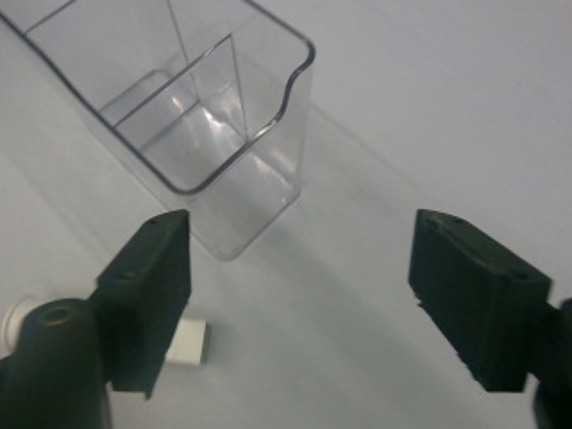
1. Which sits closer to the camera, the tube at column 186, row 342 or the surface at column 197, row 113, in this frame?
Closer: the tube at column 186, row 342
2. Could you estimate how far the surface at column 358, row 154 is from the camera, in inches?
8.6 inches, roughly.
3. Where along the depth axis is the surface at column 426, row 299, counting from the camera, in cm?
Looks like 9.5 centimeters.
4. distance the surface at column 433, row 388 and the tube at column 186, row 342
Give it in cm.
They're about 11.2 centimeters apart.
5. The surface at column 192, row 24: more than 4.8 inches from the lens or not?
yes
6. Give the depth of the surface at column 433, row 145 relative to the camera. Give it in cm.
The surface at column 433, row 145 sits about 21.9 centimeters away.
